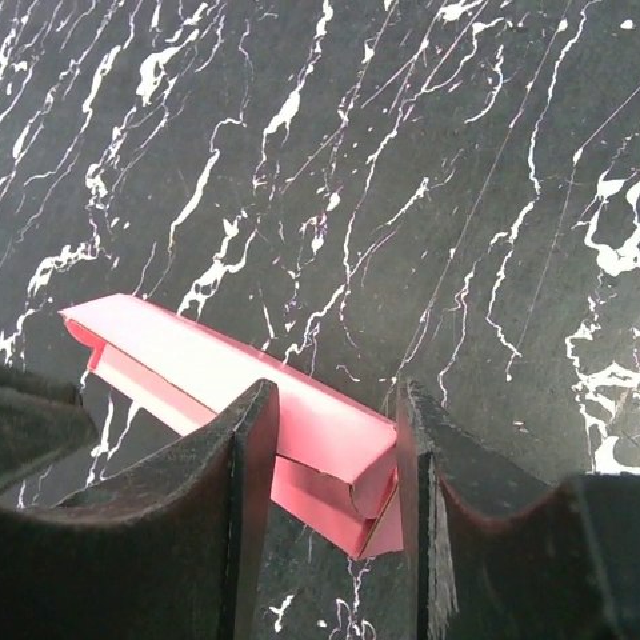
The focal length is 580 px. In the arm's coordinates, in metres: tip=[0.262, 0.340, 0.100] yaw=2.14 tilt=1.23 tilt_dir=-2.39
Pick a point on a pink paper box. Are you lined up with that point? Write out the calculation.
Pink paper box: pixel (163, 359)
Going straight down, the gripper lands at: (347, 398)
Error right in the picture ~ -0.060 m
Error up in the picture ~ 0.017 m
Picture right, in the arm's axes = (cos(yaw), sin(yaw)) = (cos(2.14), sin(2.14)) = (-0.539, 0.842)
Picture up, in the arm's axes = (-sin(yaw), cos(yaw)) = (-0.842, -0.539)
Move = error right * picture right + error up * picture up = -0.060 * (-0.539, 0.842) + 0.017 * (-0.842, -0.539) = (0.018, -0.060) m
Goal = tip + move = (0.262, 0.340) + (0.018, -0.060) = (0.280, 0.280) m
Distance to move = sqrt(0.018**2 + (-0.060)**2) = 0.063 m
Lined up (within 0.02 m)? 0.063 >= 0.02, so no
